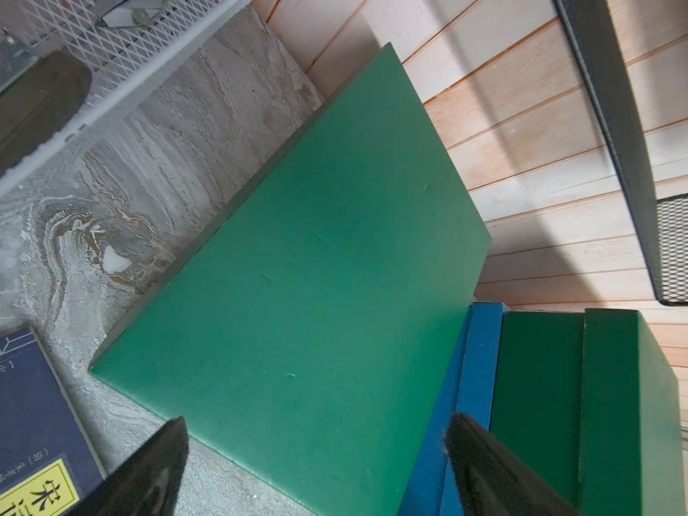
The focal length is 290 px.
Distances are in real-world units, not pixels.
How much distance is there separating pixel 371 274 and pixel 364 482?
5.74 inches

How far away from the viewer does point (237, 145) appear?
303 millimetres

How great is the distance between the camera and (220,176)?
288 mm

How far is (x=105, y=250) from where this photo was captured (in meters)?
0.221

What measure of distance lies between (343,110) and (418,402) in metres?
0.242

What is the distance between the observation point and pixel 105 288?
0.716 ft

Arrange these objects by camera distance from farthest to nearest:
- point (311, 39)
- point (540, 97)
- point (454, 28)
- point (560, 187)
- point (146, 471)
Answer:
point (560, 187) → point (311, 39) → point (540, 97) → point (454, 28) → point (146, 471)

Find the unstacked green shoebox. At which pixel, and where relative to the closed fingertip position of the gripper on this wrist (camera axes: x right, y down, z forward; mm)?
[314,291], offset (-12, -30, 106)

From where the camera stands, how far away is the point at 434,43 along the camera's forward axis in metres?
0.307

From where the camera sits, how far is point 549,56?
28.7 cm

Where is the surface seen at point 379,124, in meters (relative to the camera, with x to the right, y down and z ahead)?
(0.030, -0.109, 0.259)

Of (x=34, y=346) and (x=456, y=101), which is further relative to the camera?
(x=456, y=101)

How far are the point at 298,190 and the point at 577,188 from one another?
36.1cm

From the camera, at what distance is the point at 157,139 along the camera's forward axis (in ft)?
0.836

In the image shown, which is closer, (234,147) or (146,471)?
(146,471)

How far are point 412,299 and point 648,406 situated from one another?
0.195 meters

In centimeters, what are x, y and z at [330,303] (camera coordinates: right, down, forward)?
(-1.1, 3.1, 20.8)

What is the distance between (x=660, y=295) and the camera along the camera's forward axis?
25.1 cm
